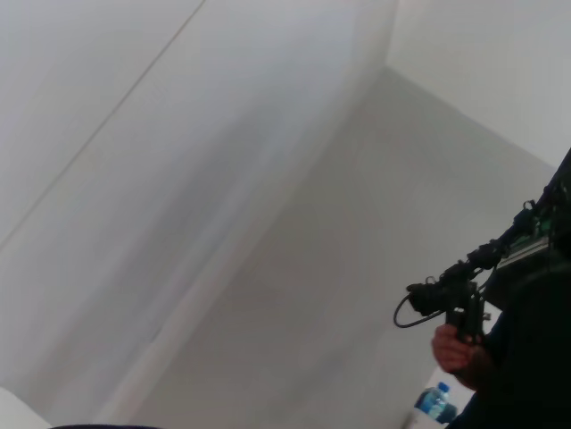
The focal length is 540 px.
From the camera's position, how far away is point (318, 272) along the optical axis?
1.585 metres

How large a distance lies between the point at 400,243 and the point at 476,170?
0.348 m

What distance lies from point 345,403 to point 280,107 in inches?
34.17

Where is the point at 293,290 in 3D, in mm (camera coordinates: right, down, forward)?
(41, 210, 1564)

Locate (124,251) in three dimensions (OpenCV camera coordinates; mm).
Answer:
(-246, 54, 862)

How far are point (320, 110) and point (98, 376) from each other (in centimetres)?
79.3

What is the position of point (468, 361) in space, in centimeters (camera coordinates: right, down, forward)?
(28.2, 21.6, 81.9)

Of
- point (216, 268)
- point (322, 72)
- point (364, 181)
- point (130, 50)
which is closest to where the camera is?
point (130, 50)

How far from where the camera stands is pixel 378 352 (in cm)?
155.5

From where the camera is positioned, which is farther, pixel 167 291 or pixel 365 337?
pixel 365 337

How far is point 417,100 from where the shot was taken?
1728mm

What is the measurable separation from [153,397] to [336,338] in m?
0.526

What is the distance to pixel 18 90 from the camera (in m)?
0.480

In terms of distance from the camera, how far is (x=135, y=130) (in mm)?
678

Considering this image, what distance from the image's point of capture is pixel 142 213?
0.837 meters

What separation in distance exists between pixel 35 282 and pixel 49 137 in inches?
9.03

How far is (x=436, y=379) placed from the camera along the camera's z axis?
1.609 m

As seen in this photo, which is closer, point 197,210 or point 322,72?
point 197,210

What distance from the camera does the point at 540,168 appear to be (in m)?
1.732

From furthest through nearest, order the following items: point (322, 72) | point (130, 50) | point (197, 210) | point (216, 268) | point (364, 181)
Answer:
point (364, 181)
point (216, 268)
point (322, 72)
point (197, 210)
point (130, 50)

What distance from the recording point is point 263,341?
59.92 inches

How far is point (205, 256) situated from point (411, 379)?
72.9 centimetres
